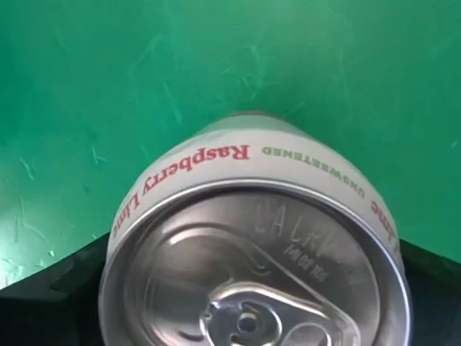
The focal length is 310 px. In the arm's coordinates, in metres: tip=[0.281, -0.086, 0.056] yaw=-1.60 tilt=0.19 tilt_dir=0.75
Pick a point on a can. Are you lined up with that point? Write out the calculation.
Can: pixel (254, 260)
Going straight down, the gripper lands at: (245, 230)
Gap right in the image ≈ 0.004 m
Gap up in the image ≈ 0.009 m (measured parallel to the ground, though from here the point appears below the landing spot)
Image right, in the arm's axes = (cos(yaw), sin(yaw)) = (cos(-1.60), sin(-1.60)) = (-0.029, -1.000)
Image up, in the arm's axes = (-sin(yaw), cos(yaw)) = (1.000, -0.029)
Move = gap right · image right + gap up · image up = 0.004 · (-0.029, -1.000) + 0.009 · (1.000, -0.029) = (0.009, -0.004) m
Target = tip + move = (0.281, -0.086) + (0.009, -0.004) = (0.290, -0.090) m
Distance to move = √(0.009² + (-0.004)²) = 0.010 m
Lined up (within 0.02 m)? 0.010 < 0.02, so yes
